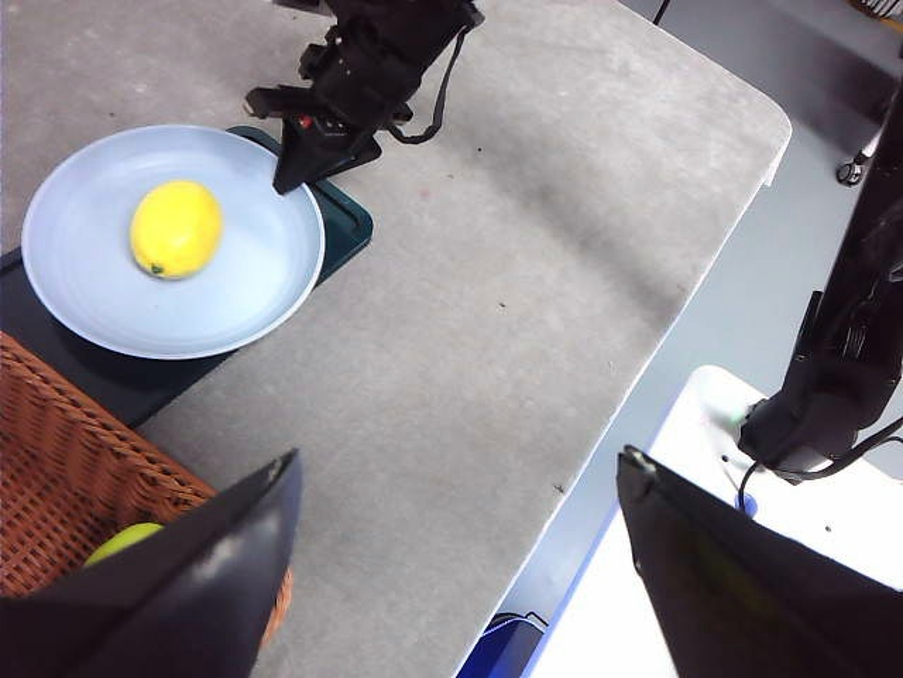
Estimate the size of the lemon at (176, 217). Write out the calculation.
Physical span ≈ 7.1 cm
Opposite edges: (176, 181), (176, 278)
Span in the image = 278 - 181 = 97 px
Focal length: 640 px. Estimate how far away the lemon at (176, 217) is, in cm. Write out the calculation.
Distance from the camera = focal length * physical span / span in the image = 640 * 7.1 / 97 = 46.8 cm
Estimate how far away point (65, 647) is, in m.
0.063
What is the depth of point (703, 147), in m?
0.728
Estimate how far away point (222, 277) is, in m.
0.491
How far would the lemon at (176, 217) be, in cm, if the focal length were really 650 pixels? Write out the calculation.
Distance from the camera = focal length * physical span / span in the image = 650 * 7.1 / 97 = 47.6 cm
